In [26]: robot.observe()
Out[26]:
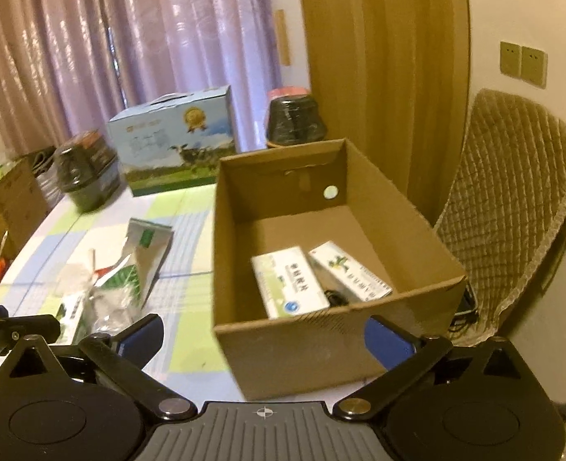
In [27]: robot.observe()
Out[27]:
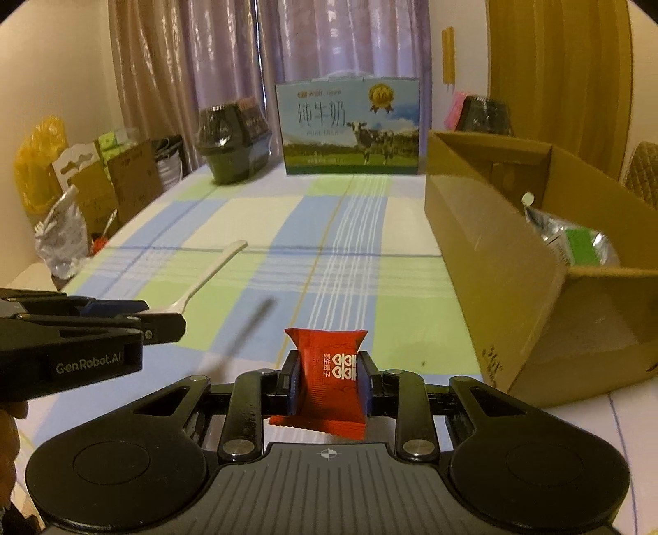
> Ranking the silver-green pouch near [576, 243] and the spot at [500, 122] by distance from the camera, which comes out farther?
The spot at [500, 122]
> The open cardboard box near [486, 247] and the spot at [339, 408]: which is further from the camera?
The open cardboard box near [486, 247]
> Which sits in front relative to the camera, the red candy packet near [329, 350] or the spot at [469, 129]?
The red candy packet near [329, 350]
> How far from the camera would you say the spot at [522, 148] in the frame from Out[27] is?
35.4 cm
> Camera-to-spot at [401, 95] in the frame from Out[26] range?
76.4 cm
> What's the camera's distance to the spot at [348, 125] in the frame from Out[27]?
53.2 cm
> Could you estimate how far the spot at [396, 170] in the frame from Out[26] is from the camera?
90.5 cm
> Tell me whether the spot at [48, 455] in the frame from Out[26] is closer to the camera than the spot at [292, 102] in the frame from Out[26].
Yes
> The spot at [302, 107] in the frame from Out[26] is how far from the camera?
57.2 cm
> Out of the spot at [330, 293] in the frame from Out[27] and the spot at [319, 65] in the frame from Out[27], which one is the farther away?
The spot at [319, 65] in the frame from Out[27]
